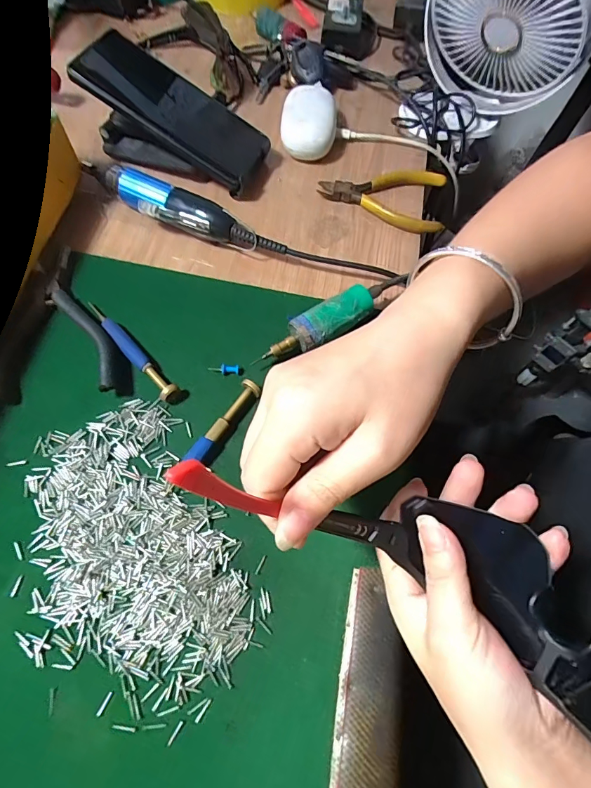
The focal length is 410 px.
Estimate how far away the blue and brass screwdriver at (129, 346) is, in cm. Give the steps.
Edge pixels: (89, 304), (177, 400)
Real size across the view ≈ 9.8 cm
Size in pixels = sqrt((177 - 89)^2 + (400 - 304)^2) = 130 px
Distance from the camera = focal length * real size / size in pixels = 410 * 9.8 / 130 = 30.9 cm
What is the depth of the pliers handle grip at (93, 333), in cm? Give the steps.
Edge pixels: (57, 284), (114, 389)
Real size across the view ≈ 9.0 cm
Size in pixels = sqrt((114 - 57)^2 + (389 - 284)^2) = 119 px
Distance from the camera = focal length * real size / size in pixels = 410 * 9.0 / 119 = 31.0 cm
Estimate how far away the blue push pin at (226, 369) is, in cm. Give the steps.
Edge pixels: (208, 369), (244, 370)
Real size across the view ≈ 2.7 cm
Size in pixels = sqrt((244 - 208)^2 + (370 - 369)^2) = 36 px
Distance from the camera = focal length * real size / size in pixels = 410 * 2.7 / 36 = 30.8 cm
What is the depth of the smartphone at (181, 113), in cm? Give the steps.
Edge pixels: (84, 50), (259, 171)
Real size across the view ≈ 19.7 cm
Size in pixels = sqrt((259 - 84)^2 + (171 - 50)^2) = 213 px
Distance from the camera = focal length * real size / size in pixels = 410 * 19.7 / 213 = 37.9 cm
